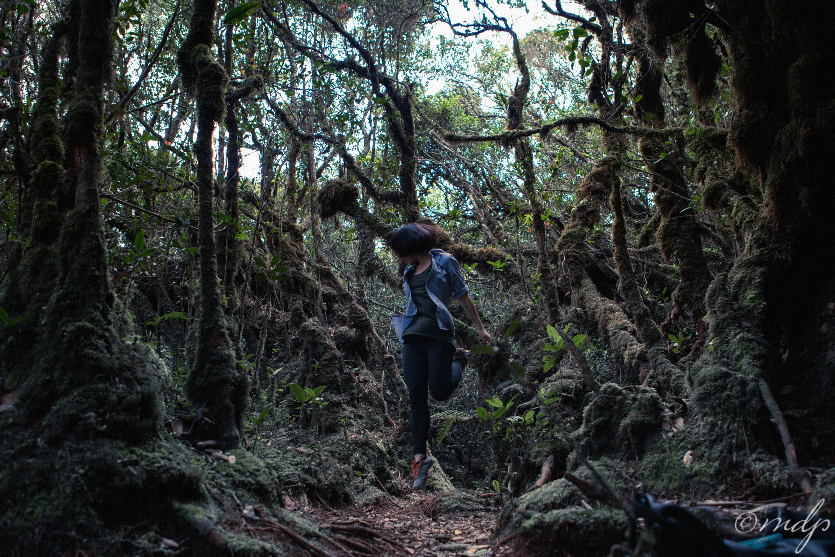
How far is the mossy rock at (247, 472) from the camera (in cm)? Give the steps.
Edge pixels: (229, 453), (277, 499)
Actual size ≈ 36.4 cm
Size in pixels = √((277 - 229)² + (499 - 453)²) = 66 px
Focal length ≈ 450 px
Depth = focal length · actual size / size in pixels = 450 · 36.4 / 66 = 248.2 cm
